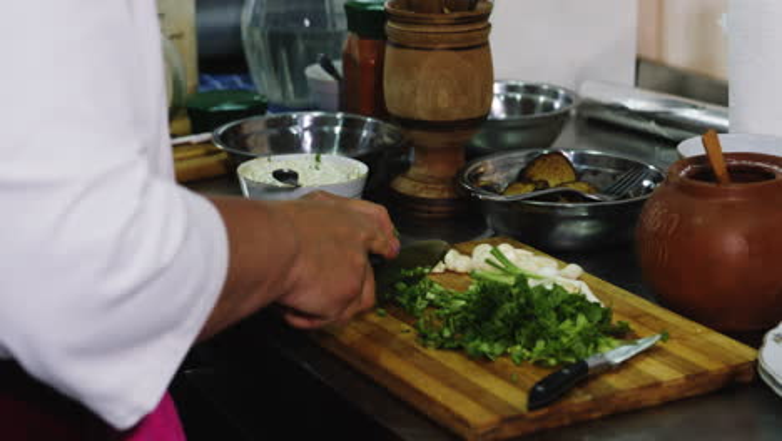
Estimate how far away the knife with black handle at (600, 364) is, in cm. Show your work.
Opposite edges: (527, 408), (658, 334)
Physical span ~ 13.2 cm
Apparent span = sqrt((658 - 527)**2 + (408 - 334)**2) = 150 px
Focal length ~ 1850 px
Distance from the camera = focal length * physical span / apparent span = 1850 * 13.2 / 150 = 162.8 cm
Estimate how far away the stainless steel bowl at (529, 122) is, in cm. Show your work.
Opposite edges: (468, 152), (575, 94)
Physical span ~ 14.9 cm
Apparent span = sqrt((575 - 468)**2 + (152 - 94)**2) = 122 px
Distance from the camera = focal length * physical span / apparent span = 1850 * 14.9 / 122 = 225.9 cm
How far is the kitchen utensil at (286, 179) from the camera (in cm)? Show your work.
Opposite edges: (272, 173), (299, 179)
Physical span ~ 3.0 cm
Apparent span = sqrt((299 - 272)**2 + (179 - 173)**2) = 28 px
Distance from the camera = focal length * physical span / apparent span = 1850 * 3.0 / 28 = 198.2 cm
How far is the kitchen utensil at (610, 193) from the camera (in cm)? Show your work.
Opposite edges: (480, 199), (649, 170)
Physical span ~ 18.5 cm
Apparent span = sqrt((649 - 480)**2 + (199 - 170)**2) = 171 px
Distance from the camera = focal length * physical span / apparent span = 1850 * 18.5 / 171 = 200.1 cm
